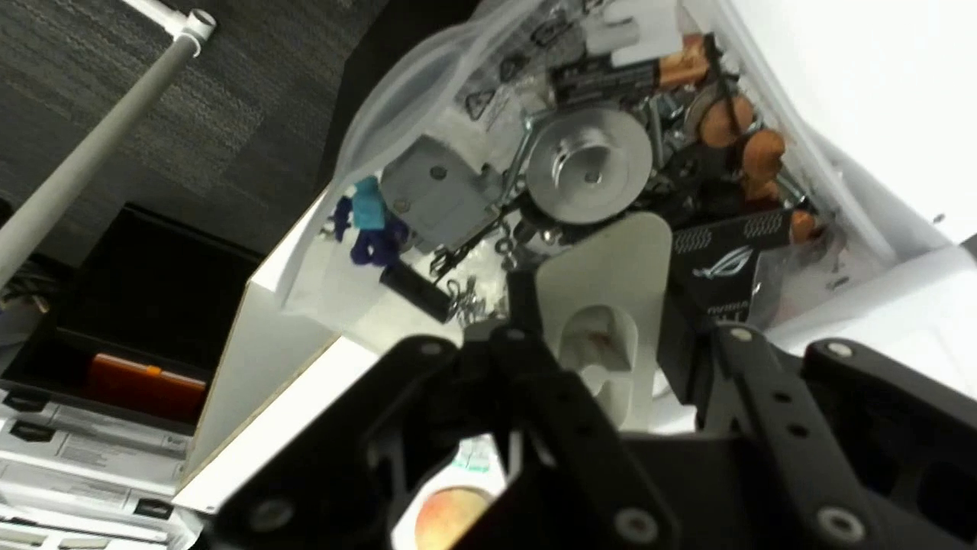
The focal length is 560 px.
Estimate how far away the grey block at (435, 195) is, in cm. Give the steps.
Physical span ≈ 3.0 cm
Opposite edges: (405, 222), (470, 166)
Span in the image = sqrt((470 - 405)^2 + (222 - 166)^2) = 86 px
Distance from the camera = focal length * physical span / span in the image = 560 * 3.0 / 86 = 19.5 cm
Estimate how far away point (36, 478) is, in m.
0.77
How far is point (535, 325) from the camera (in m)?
0.13
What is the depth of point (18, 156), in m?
1.09
